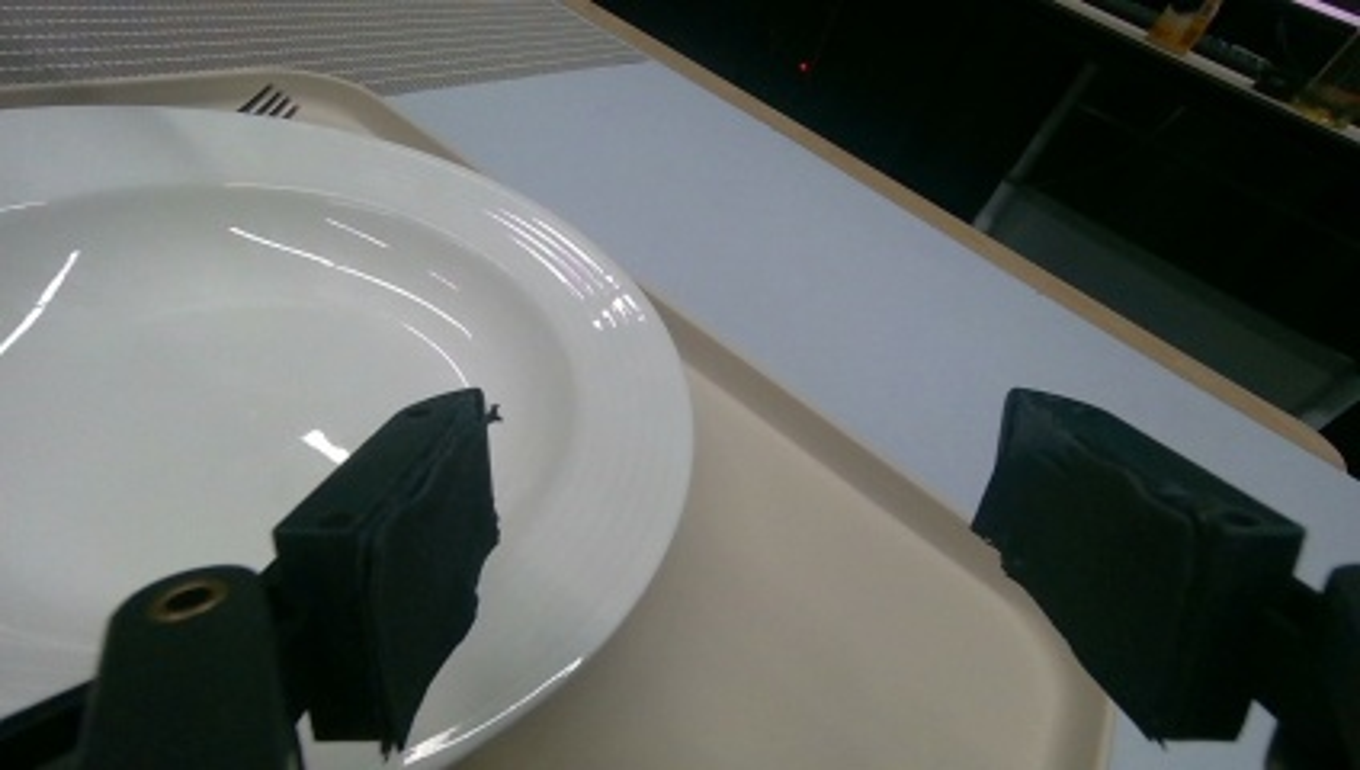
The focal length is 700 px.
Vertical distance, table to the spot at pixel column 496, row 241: 0.03 m
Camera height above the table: 0.15 m
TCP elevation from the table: 0.08 m
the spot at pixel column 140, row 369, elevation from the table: 0.00 m
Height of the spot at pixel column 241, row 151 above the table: 0.03 m
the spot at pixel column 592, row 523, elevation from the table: 0.02 m
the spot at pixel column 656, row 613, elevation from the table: 0.00 m
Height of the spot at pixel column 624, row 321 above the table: 0.03 m
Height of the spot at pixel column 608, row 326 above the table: 0.03 m
